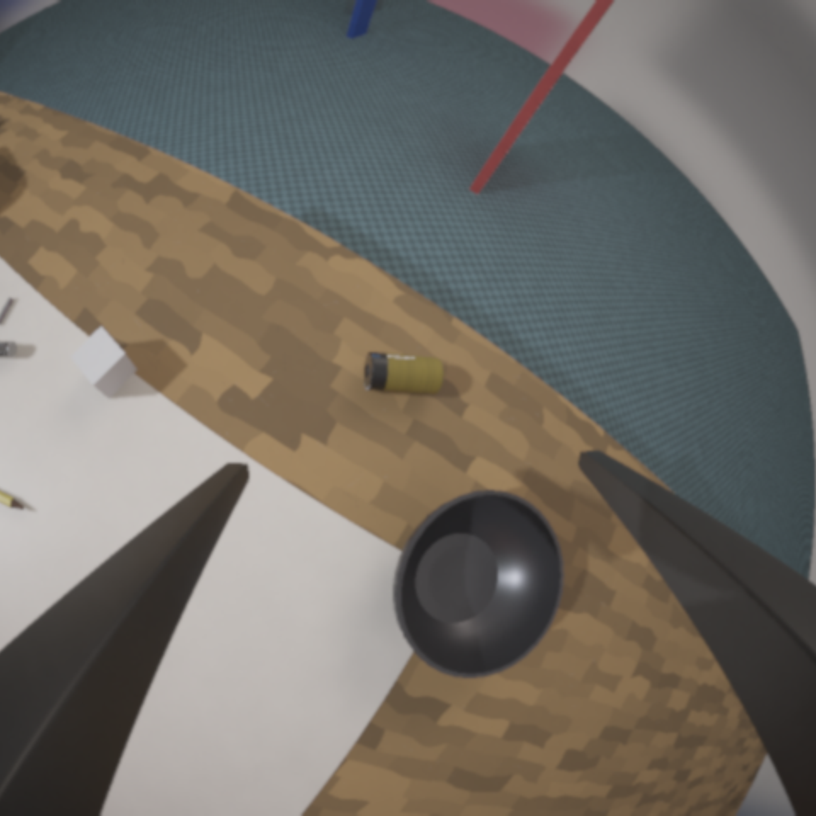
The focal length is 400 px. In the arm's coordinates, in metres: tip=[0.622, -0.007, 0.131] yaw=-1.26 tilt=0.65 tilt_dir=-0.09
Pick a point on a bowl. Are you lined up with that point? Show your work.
Bowl: pixel (478, 583)
Where the gripper would land if it went straight down: (336, 496)
Gap right in the image ~ 0.098 m
Gap up in the image ~ -0.065 m
Image right, in the arm's axes = (cos(yaw), sin(yaw)) = (cos(-1.26), sin(-1.26)) = (0.306, -0.952)
Image up, in the arm's axes = (-sin(yaw), cos(yaw)) = (0.952, 0.306)
Move = gap right * image right + gap up * image up = 0.098 * (0.306, -0.952) + (-0.065) * (0.952, 0.306) = (-0.032, -0.113) m
Goal = tip + move = (0.622, -0.007) + (-0.032, -0.113) = (0.590, -0.120) m
Length of the move = sqrt((-0.032)**2 + (-0.113)**2) = 0.117 m
Lined up (within 0.02 m)? 0.117 >= 0.02, so no
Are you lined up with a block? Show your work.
Block: pixel (104, 362)
Where the gripper would land if it went straight down: (336, 496)
Gap right in the image ~ -0.153 m
Gap up in the image ~ 0.073 m
Image right, in the arm's axes = (cos(yaw), sin(yaw)) = (cos(-1.26), sin(-1.26)) = (0.306, -0.952)
Image up, in the arm's axes = (-sin(yaw), cos(yaw)) = (0.952, 0.306)
Move = gap right * image right + gap up * image up = -0.153 * (0.306, -0.952) + 0.073 * (0.952, 0.306) = (0.023, 0.168) m
Goal = tip + move = (0.622, -0.007) + (0.023, 0.168) = (0.645, 0.161) m
Length of the move = sqrt(0.023**2 + 0.168**2) = 0.170 m
Lined up (within 0.02 m)? 0.170 >= 0.02, so no
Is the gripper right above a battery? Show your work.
Battery: pixel (403, 373)
Where the gripper would land if it went straight down: (336, 496)
Gap right in the image ~ 0.040 m
Gap up in the image ~ 0.079 m
Image right, in the arm's axes = (cos(yaw), sin(yaw)) = (cos(-1.26), sin(-1.26)) = (0.306, -0.952)
Image up, in the arm's axes = (-sin(yaw), cos(yaw)) = (0.952, 0.306)
Move = gap right * image right + gap up * image up = 0.040 * (0.306, -0.952) + 0.079 * (0.952, 0.306) = (0.087, -0.014) m
Goal = tip + move = (0.622, -0.007) + (0.087, -0.014) = (0.709, -0.021) m
Length of the move = sqrt(0.087**2 + (-0.014)**2) = 0.088 m
Lined up (within 0.02 m)? 0.088 >= 0.02, so no
